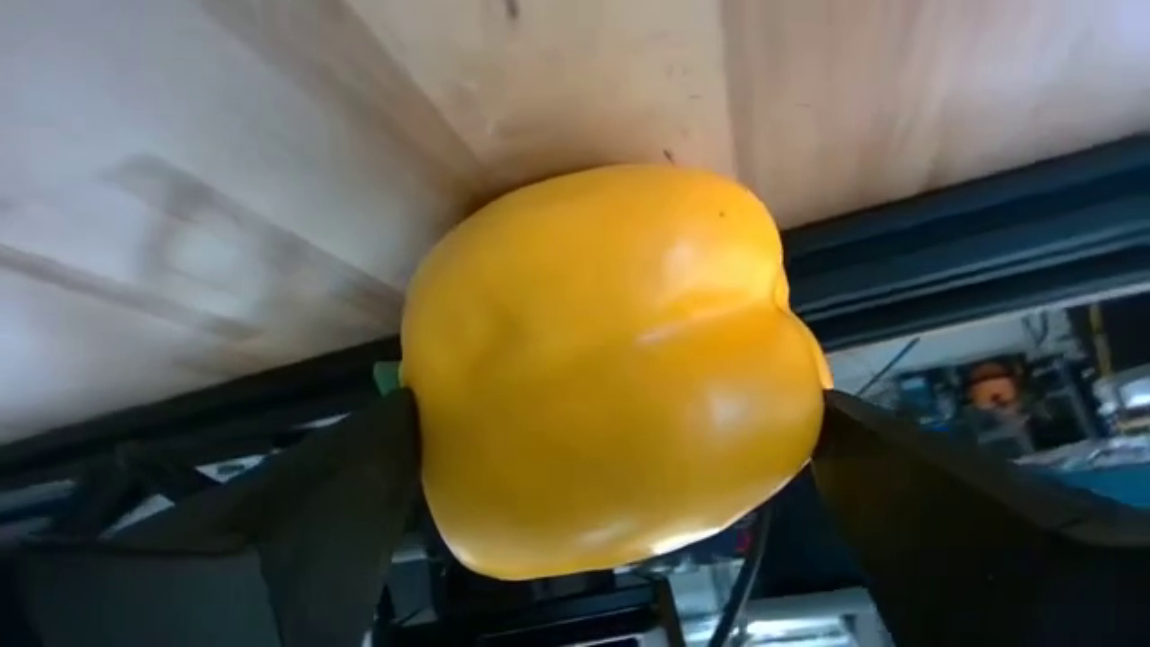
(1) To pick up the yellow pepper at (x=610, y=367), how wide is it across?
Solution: ~64 millimetres.
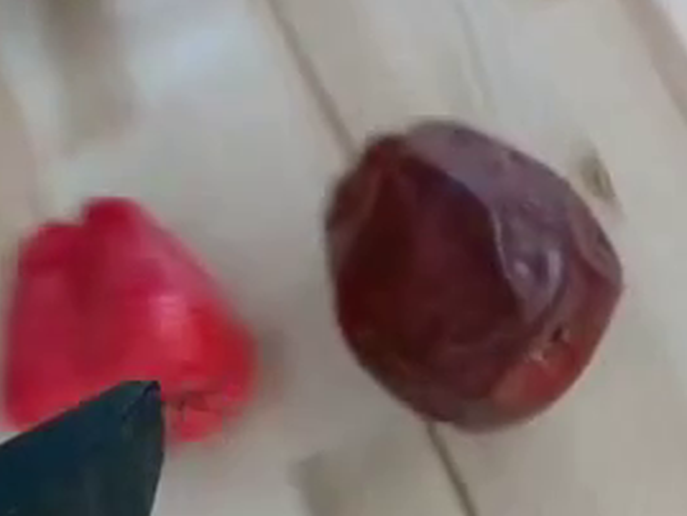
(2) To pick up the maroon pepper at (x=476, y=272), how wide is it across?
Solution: ~80 millimetres.
